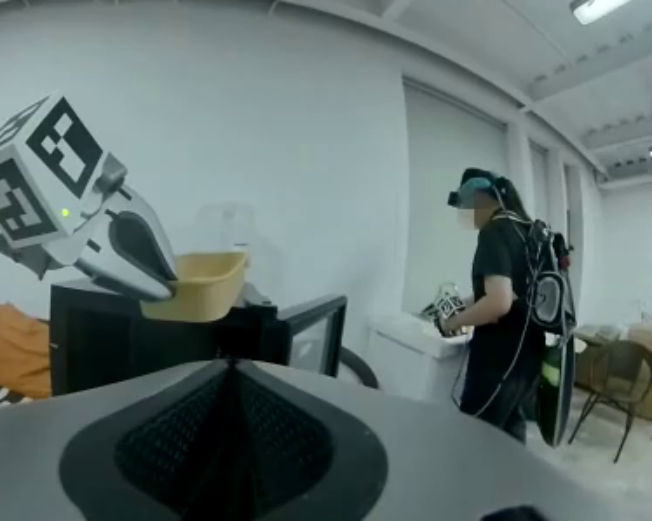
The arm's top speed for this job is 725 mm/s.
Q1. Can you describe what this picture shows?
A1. In a white-walled room, a gripper with a marker cube holds a yellow container on the left, while someone wearing a headset and a backpack full of cables stands at a white surface on the right.

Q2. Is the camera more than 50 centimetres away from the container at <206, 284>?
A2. No

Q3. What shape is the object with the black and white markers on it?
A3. It is a cube.

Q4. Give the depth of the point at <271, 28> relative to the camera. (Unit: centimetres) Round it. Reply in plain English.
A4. Roughly 121 centimetres.

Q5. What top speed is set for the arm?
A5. The arm's top speed is set to 725 mm/s.

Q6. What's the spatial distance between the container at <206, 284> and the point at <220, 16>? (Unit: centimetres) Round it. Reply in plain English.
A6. Around 171 centimetres, point to point.

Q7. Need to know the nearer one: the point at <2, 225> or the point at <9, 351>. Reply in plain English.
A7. the point at <2, 225>

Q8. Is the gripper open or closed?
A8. The gripper is closed on the rim of a yellow container.

